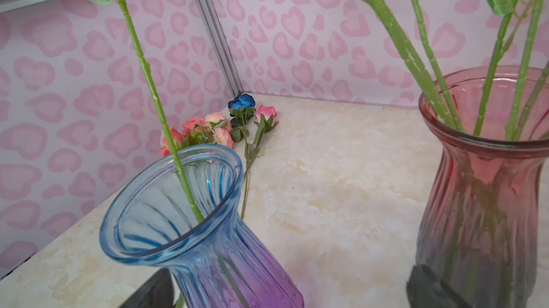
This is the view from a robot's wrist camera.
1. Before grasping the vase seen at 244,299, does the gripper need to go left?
yes
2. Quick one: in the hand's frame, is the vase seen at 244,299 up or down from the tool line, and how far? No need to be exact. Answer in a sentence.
Moving 120 mm down aligns it.
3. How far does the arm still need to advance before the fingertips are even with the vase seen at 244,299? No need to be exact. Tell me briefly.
Around 71 mm forward.
